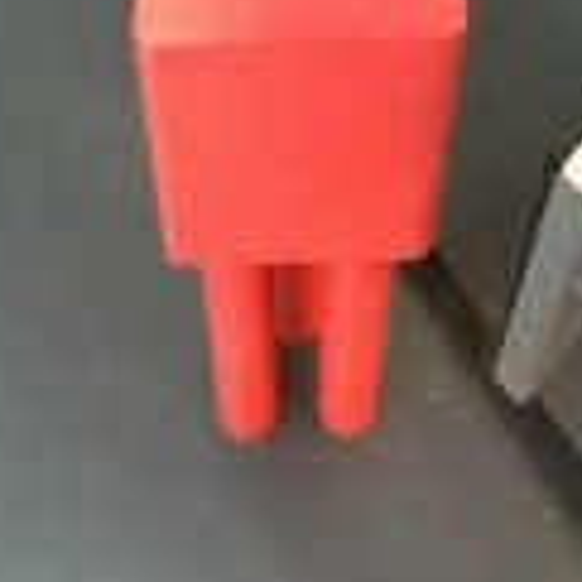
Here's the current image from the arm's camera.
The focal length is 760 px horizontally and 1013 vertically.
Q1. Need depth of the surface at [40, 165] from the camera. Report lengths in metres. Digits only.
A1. 0.244

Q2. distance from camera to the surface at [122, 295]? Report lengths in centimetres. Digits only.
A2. 21.9

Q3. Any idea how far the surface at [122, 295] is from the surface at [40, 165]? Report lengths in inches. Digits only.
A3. 2.0

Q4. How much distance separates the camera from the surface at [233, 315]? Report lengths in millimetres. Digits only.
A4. 166

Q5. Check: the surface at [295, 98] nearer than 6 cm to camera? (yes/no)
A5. no

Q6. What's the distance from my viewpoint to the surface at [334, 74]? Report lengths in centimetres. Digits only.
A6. 11.9

